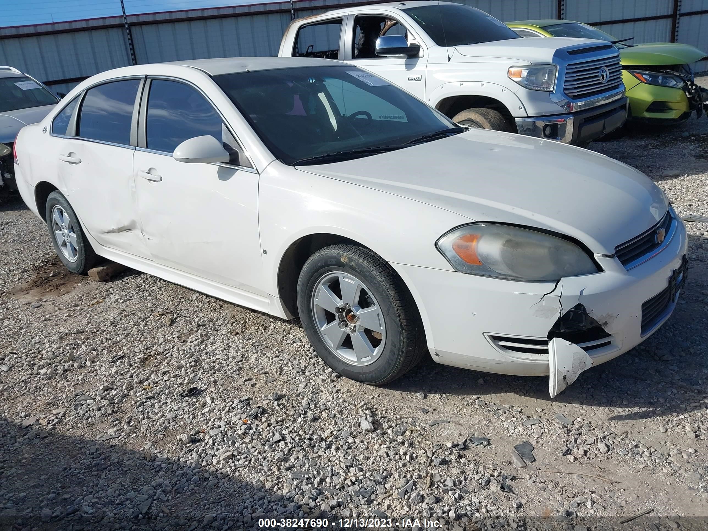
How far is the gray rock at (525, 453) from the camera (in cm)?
258.2
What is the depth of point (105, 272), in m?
4.93
